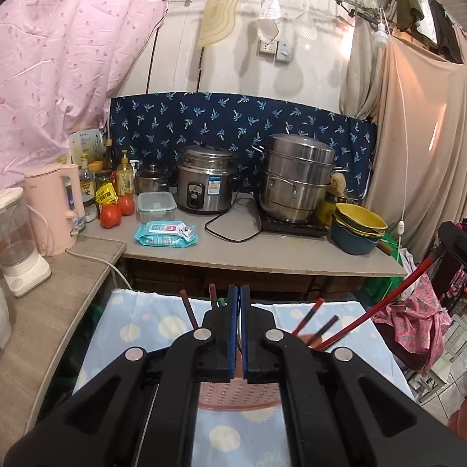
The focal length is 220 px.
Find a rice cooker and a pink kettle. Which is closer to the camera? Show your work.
Rice cooker: at (204, 183), depth ≈ 82.3 cm
Pink kettle: at (54, 208), depth ≈ 43.8 cm
Depths: 43.8 < 82.3
Answer: pink kettle
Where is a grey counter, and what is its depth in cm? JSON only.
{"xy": [274, 258], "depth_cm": 69.5}
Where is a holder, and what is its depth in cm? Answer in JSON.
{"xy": [238, 397], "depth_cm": 25.8}
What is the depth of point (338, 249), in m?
0.812
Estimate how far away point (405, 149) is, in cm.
86.2
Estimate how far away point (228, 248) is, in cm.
70.7
